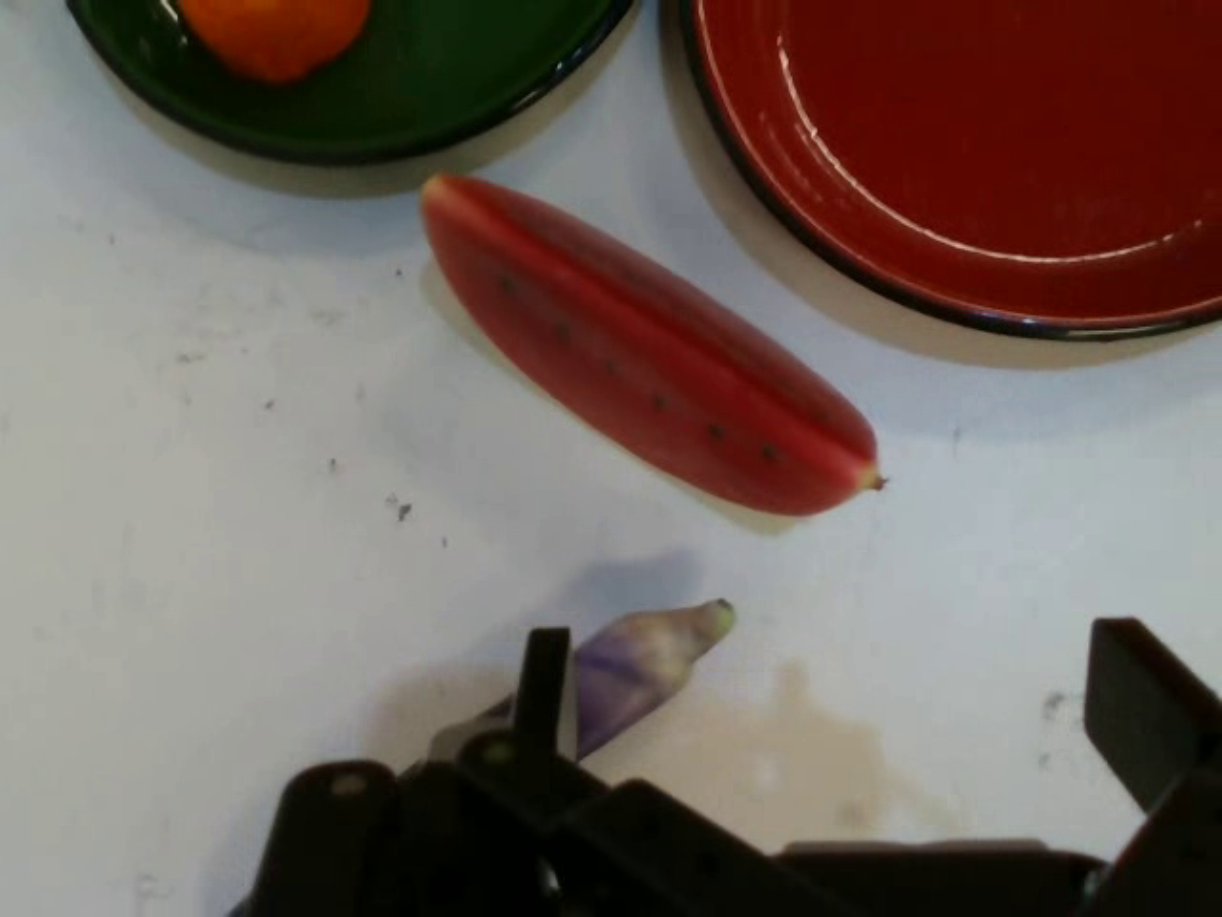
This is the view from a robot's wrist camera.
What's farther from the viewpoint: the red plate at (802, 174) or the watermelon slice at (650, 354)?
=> The red plate, I'd say.
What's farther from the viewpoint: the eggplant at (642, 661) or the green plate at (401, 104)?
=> The green plate, I'd say.
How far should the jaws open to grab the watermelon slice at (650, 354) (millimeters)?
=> Somewhere near 58 mm.
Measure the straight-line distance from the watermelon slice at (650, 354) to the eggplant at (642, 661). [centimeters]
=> Around 9.6 cm, point to point.
